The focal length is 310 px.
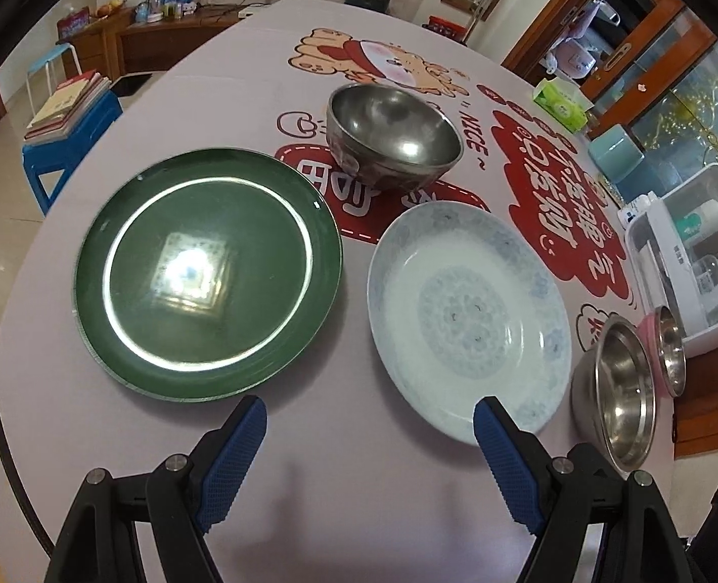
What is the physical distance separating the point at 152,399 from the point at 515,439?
0.18 metres

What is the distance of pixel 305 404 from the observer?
0.17 m

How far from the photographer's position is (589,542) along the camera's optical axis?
0.17 meters

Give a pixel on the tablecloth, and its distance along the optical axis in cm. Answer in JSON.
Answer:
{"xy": [369, 481], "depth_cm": 15.7}

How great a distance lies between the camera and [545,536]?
0.141 feet

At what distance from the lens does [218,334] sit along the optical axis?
164mm

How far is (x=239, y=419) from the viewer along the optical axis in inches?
3.57

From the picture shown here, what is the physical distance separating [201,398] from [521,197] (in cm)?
36.8

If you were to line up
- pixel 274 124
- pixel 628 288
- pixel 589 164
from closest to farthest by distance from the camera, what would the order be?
1. pixel 274 124
2. pixel 628 288
3. pixel 589 164

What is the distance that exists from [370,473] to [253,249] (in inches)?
6.09

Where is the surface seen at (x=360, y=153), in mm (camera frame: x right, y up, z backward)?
(0, 93, -196)

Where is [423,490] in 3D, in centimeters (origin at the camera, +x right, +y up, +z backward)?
(4.0, -12.3, -16.3)

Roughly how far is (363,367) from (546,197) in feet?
1.12

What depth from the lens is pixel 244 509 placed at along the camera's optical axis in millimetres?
131

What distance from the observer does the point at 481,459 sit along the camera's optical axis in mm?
181

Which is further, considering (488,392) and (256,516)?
(488,392)

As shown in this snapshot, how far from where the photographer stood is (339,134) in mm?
194

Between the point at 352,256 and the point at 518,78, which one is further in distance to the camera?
the point at 518,78
